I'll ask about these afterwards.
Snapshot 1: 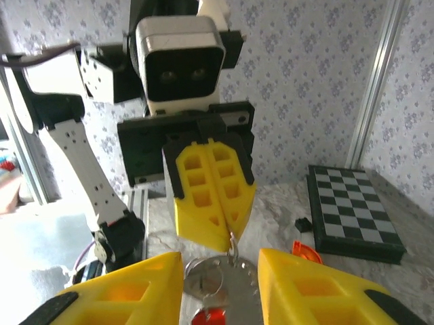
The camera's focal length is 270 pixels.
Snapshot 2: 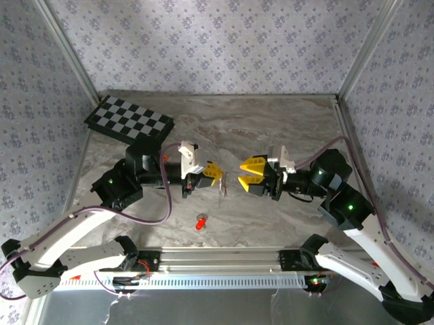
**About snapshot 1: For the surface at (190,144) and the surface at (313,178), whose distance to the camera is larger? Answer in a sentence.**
Between the surface at (190,144) and the surface at (313,178), the more distant from the lens is the surface at (313,178).

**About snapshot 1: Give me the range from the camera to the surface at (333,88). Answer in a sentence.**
The z-distance from the camera to the surface at (333,88) is 81.7 centimetres.

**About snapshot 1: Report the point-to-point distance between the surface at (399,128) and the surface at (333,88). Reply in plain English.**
Straight-line distance, the surface at (399,128) to the surface at (333,88): 22.2 centimetres.

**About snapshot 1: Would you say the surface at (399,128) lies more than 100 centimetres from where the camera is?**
no

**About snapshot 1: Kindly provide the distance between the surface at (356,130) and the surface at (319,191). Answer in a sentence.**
The distance from the surface at (356,130) to the surface at (319,191) is 30.4 centimetres.

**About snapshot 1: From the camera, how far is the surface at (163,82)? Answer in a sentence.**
The distance from the camera to the surface at (163,82) is 14.8 centimetres.

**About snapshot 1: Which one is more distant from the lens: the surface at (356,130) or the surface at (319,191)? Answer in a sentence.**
Between the surface at (356,130) and the surface at (319,191), the object deeper in the scene is the surface at (356,130).

